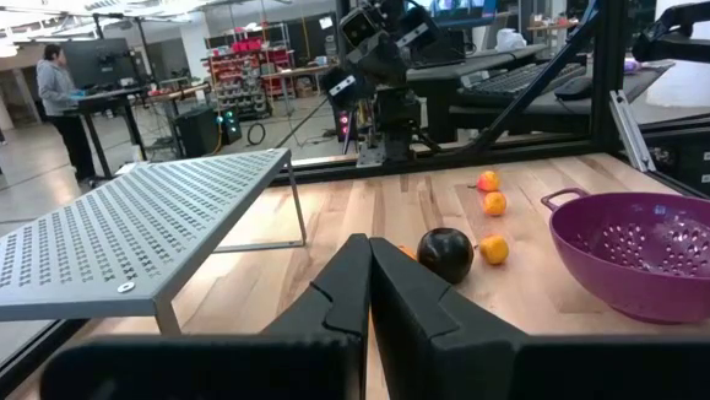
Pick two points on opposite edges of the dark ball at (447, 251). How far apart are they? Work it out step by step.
Physical span ≈ 5.6 cm
Edges: (423, 235), (470, 267)
Span in the image = √((470 − 423)² + (267 − 235)²) = 57 px
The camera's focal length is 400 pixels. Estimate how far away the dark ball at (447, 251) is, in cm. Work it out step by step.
Depth = focal length × physical span ÷ span in the image = 400 × 5.6 ÷ 57 = 39.3 cm
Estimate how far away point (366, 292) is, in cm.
7.4
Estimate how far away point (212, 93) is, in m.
4.35
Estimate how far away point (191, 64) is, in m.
4.45
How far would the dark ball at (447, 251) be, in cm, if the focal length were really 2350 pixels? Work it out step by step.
Depth = focal length × physical span ÷ span in the image = 2350 × 5.6 ÷ 57 = 230.9 cm
